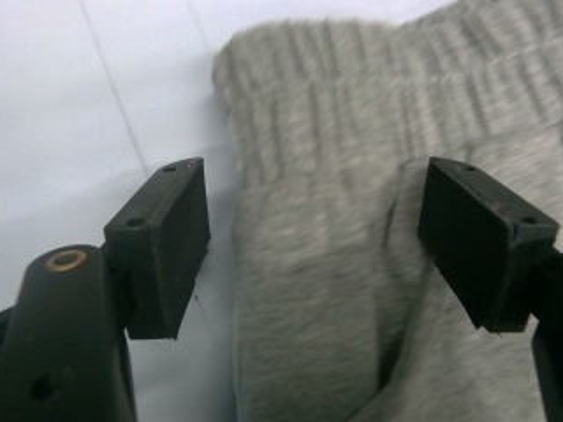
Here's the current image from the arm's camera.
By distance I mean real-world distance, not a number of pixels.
**Question:** Can you estimate how far the spot at pixel (359, 243) is from the spot at pixel (329, 262)?
**Answer:** 1.0cm

**Question:** Tell me the distance from the viewpoint to the spot at pixel (405, 97).
(A) 5.6cm (B) 11.0cm
**Answer:** B

**Question:** How far does the spot at pixel (366, 396) lie from the point of view of this shot?
(A) 16.0cm (B) 8.9cm
**Answer:** B

**Question:** How far away from the viewer does the spot at pixel (430, 252) sit?
(A) 10.0cm (B) 19.9cm
**Answer:** A

**Question:** Can you tell how far the spot at pixel (347, 113) is from the camera?
(A) 6.9cm (B) 16.0cm (C) 24.2cm (D) 10.5cm
**Answer:** D

**Question:** How far into the scene is the spot at pixel (255, 347), counting from the camera?
(A) 13.8cm (B) 8.8cm
**Answer:** B

**Question:** Range to the spot at pixel (359, 243)?
(A) 6.2cm (B) 9.7cm
**Answer:** B

